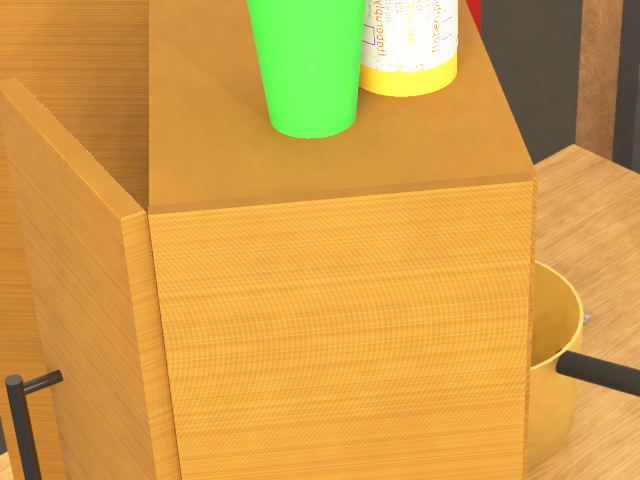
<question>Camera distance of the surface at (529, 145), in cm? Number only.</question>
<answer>304.4</answer>
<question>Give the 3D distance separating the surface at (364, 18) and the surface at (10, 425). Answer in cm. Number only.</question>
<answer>63.6</answer>
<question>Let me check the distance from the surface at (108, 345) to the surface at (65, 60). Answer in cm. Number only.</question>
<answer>33.4</answer>
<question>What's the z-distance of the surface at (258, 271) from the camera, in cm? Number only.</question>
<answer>77.4</answer>
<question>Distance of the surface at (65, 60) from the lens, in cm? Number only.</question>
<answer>110.9</answer>
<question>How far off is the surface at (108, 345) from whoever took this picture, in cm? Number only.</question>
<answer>84.2</answer>
